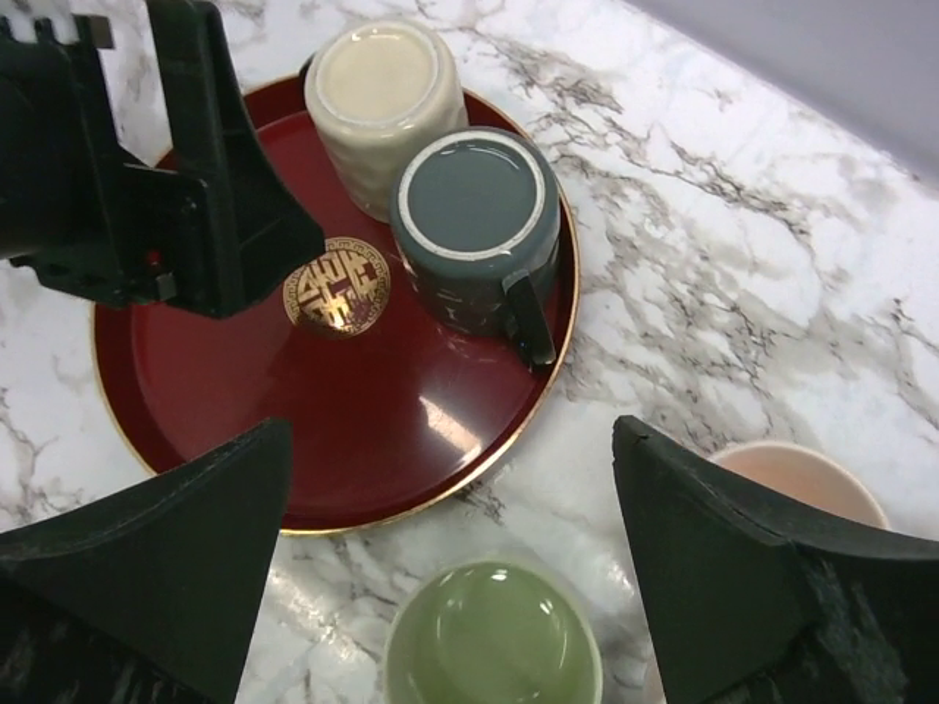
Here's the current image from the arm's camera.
In the image, which direction should the green mug at (492, 646) be nudged to increase its distance from the pink mug at (800, 484), right or left? Return JSON. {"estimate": "left"}
Suppose a straight sweep across the picture passes the green mug at (492, 646) and then the pink mug at (800, 484). Does it end on the right or left side? Return JSON. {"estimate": "right"}
